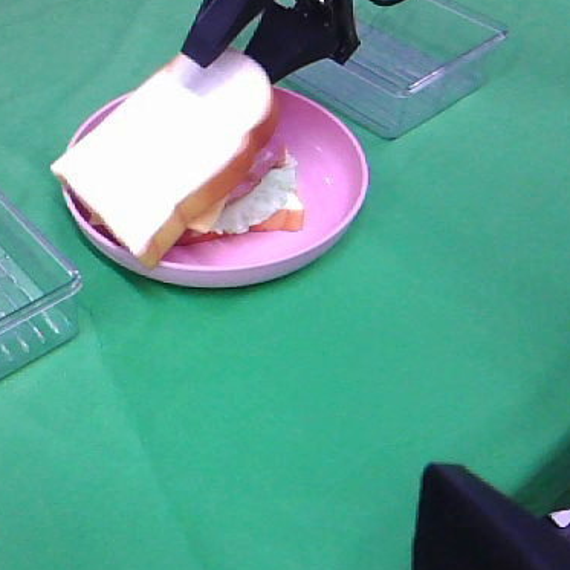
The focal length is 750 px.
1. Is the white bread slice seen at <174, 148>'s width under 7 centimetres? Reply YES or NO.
NO
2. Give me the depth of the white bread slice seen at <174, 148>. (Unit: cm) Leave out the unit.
45.9
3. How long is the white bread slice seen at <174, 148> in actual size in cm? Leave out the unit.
13.0
